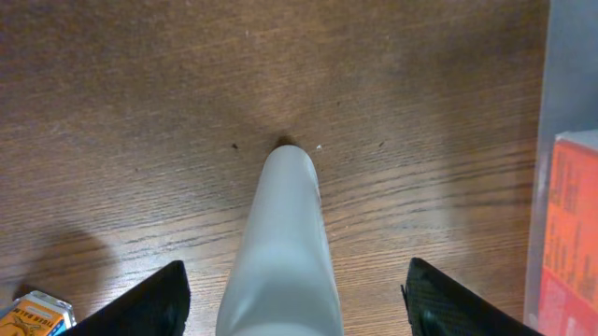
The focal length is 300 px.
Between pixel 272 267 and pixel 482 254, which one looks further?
pixel 482 254

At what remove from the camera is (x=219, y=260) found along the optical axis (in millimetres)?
176

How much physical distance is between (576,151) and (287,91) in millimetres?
136

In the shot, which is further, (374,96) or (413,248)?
(413,248)

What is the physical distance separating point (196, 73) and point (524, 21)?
0.151 m

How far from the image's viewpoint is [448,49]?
139 millimetres

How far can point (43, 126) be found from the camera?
5.89 inches

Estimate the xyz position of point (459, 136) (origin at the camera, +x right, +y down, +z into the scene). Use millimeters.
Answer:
(81, -16, 152)

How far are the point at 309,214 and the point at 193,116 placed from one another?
0.290 feet

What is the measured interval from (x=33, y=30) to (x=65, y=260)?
0.409 ft

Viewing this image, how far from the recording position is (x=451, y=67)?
141 millimetres

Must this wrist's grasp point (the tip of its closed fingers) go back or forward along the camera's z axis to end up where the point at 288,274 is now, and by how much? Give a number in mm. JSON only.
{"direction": "back", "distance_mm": 29}

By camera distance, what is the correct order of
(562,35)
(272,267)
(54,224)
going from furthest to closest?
(54,224)
(562,35)
(272,267)

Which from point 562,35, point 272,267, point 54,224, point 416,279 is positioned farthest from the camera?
point 54,224

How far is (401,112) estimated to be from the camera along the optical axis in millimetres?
148

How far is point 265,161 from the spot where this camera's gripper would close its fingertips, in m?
0.069

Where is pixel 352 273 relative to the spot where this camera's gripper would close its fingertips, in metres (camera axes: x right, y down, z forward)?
(0.033, 0.028, 0.085)

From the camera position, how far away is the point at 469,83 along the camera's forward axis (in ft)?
0.471

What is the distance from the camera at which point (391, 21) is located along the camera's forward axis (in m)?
0.134

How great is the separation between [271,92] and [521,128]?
126mm

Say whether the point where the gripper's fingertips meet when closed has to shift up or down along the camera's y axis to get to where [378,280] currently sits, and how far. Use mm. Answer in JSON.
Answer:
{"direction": "down", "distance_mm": 34}

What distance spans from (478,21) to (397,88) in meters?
0.045

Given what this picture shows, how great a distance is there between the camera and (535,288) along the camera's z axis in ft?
0.586

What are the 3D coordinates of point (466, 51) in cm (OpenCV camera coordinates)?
(7.7, -5.4, 13.9)

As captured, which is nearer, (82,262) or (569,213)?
(569,213)

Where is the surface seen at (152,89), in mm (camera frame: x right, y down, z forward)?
(-70, -38, 144)

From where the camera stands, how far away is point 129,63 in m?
0.140
